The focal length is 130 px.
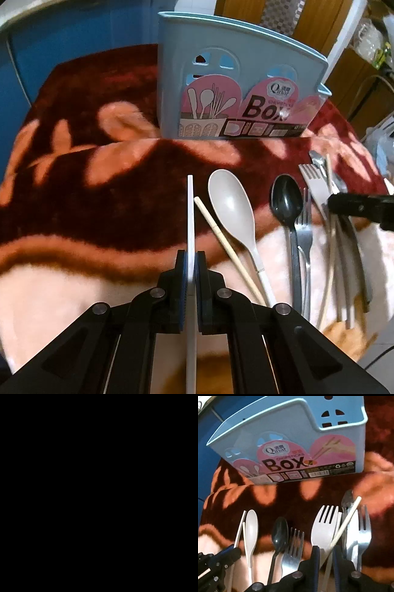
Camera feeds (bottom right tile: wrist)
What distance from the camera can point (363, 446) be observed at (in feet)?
0.41

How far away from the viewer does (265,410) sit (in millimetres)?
95

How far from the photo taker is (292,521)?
0.16 m

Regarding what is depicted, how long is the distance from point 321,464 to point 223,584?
18.9 cm

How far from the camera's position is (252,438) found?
125 millimetres

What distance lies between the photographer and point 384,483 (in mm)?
130

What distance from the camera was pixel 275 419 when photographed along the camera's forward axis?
0.337 feet

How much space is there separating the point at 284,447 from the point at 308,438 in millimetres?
27

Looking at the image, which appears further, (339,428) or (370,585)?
(339,428)

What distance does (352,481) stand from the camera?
0.15 metres

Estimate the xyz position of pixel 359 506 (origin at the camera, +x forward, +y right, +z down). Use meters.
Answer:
(0.132, 0.069, 0.012)

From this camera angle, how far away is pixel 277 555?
0.15 m

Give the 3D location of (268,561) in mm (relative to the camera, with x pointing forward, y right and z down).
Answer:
(153, -38, 84)

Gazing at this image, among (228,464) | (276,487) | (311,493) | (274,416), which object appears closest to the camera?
(274,416)

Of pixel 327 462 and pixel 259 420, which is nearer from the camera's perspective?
pixel 259 420

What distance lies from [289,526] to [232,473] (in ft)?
0.72

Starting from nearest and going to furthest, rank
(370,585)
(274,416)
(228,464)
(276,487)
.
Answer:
(370,585) < (274,416) < (276,487) < (228,464)

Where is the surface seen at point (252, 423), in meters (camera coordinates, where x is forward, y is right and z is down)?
(0.107, -0.043, -0.066)

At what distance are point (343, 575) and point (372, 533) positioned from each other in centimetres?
6.6

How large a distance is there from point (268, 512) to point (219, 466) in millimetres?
276

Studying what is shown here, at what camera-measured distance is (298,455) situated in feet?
0.47

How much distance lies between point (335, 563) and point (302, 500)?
0.10 meters
